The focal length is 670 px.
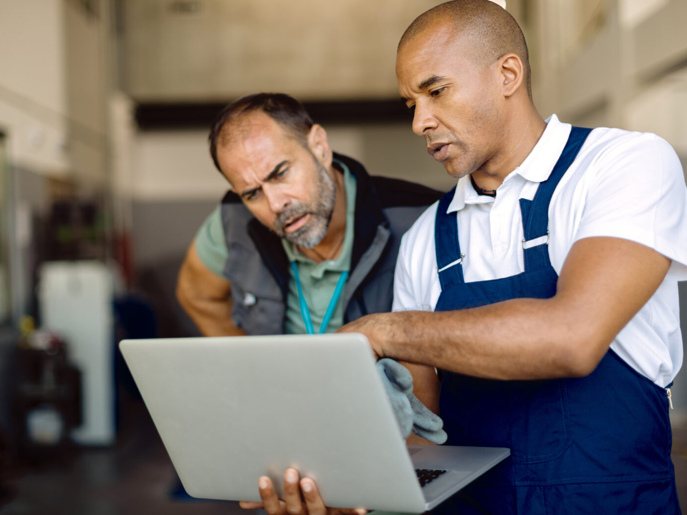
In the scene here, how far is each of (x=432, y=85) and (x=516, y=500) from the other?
0.74 metres

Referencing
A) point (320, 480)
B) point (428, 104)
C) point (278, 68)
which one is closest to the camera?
point (320, 480)

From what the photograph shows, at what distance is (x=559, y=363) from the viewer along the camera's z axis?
0.92m

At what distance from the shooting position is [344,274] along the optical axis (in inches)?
70.7

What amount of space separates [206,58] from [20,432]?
501 centimetres

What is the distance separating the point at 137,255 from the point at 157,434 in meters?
4.23

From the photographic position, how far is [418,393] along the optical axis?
1359 millimetres

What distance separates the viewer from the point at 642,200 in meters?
1.00

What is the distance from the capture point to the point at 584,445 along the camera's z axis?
107 cm

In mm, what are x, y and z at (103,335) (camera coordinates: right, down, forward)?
(-1779, 578, 4942)

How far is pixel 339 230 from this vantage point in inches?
74.6

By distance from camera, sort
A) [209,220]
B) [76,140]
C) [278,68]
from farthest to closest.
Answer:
1. [278,68]
2. [76,140]
3. [209,220]

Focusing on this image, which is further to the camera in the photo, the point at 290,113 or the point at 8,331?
the point at 8,331

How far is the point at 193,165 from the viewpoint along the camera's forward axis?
8935mm

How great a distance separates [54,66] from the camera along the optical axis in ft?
19.5

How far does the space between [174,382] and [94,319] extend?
430 cm

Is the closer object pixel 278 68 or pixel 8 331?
pixel 8 331

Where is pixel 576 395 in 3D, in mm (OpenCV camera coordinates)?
(382, 226, 1088)

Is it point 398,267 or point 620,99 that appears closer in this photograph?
point 398,267

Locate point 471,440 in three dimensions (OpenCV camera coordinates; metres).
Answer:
(0.23, 0.33, 1.20)

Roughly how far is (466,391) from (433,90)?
21.8 inches

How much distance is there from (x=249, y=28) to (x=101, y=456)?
5.30 meters

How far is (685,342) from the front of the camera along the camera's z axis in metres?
5.02
